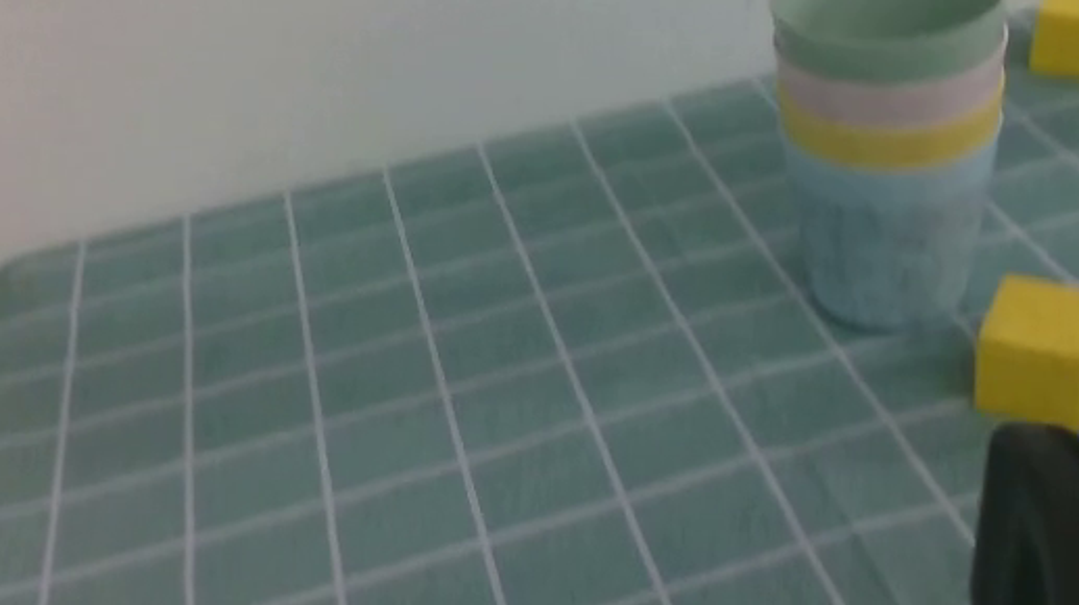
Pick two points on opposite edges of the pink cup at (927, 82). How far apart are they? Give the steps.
True size ≈ 6.8 cm
Edges: (792, 97), (1003, 74)
Size in pixels = √((1003 - 792)² + (97 - 74)²) = 212 px
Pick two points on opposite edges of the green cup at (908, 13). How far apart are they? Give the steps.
True size ≈ 7.6 cm
Edges: (773, 13), (1002, 13)
Size in pixels = 1002 - 773 = 229 px
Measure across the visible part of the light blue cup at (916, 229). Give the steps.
True size ≈ 6.3 cm
Edges: (803, 236), (980, 226)
Size in pixels = √((980 - 803)² + (236 - 226)²) = 177 px
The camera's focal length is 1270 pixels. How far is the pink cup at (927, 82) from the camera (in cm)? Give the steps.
Depth = focal length × true size / size in pixels = 1270 × 6.8 / 212 = 40.7 cm
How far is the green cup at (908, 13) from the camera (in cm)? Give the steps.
Depth = focal length × true size / size in pixels = 1270 × 7.6 / 229 = 42.1 cm
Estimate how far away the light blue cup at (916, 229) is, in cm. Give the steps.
Depth = focal length × true size / size in pixels = 1270 × 6.3 / 177 = 45.2 cm
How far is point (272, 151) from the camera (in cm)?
60.7
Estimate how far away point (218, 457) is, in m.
0.47
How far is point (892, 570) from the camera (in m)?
0.39
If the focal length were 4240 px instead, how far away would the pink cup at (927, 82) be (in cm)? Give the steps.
Depth = focal length × true size / size in pixels = 4240 × 6.8 / 212 = 136.0 cm
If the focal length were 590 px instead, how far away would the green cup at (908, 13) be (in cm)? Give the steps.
Depth = focal length × true size / size in pixels = 590 × 7.6 / 229 = 19.6 cm
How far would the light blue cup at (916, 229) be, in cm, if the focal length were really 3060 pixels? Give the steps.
Depth = focal length × true size / size in pixels = 3060 × 6.3 / 177 = 108.9 cm
